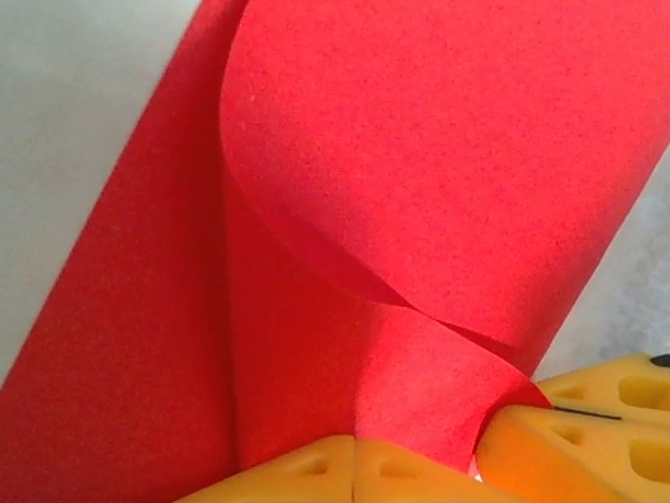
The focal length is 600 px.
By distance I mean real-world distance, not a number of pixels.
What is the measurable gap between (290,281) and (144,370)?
2.0cm

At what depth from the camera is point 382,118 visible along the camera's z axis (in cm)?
7.5

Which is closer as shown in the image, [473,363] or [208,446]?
[208,446]

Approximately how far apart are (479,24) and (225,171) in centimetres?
4.2

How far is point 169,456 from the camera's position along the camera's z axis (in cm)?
7.2

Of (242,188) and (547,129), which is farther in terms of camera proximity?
(547,129)

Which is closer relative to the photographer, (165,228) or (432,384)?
(165,228)

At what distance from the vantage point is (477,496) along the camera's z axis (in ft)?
0.234

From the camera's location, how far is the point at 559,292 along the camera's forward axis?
0.118 m

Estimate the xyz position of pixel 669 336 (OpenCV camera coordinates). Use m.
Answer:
(0.097, 0.024, 0.168)

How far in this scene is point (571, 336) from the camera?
129mm

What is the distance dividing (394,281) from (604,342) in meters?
0.081

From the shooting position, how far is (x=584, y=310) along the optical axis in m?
0.129

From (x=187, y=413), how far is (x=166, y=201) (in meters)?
0.026

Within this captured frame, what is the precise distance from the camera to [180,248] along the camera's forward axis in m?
0.063

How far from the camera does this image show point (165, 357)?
67 millimetres

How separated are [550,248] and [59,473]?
87 mm

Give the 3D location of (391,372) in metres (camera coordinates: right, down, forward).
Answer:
(0.009, 0.018, 0.090)

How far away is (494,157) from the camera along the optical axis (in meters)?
0.091

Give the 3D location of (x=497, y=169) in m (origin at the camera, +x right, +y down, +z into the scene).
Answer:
(0.025, -0.013, 0.093)
